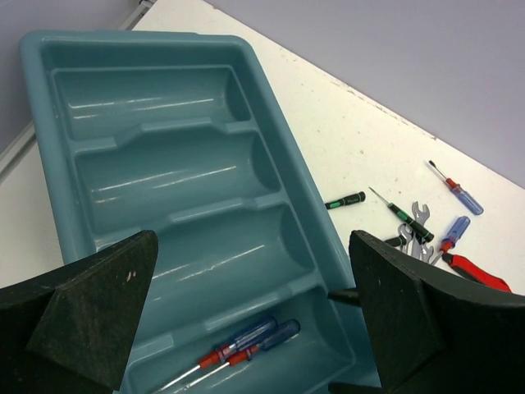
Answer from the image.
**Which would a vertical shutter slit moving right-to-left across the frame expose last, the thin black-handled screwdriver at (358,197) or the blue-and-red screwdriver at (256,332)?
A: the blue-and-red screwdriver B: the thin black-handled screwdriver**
A

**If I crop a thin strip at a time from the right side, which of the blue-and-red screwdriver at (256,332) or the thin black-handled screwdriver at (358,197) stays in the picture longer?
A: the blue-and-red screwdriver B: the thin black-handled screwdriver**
A

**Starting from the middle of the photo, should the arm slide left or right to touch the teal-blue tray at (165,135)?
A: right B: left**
B

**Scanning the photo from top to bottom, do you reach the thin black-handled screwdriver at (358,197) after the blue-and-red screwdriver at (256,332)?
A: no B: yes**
A

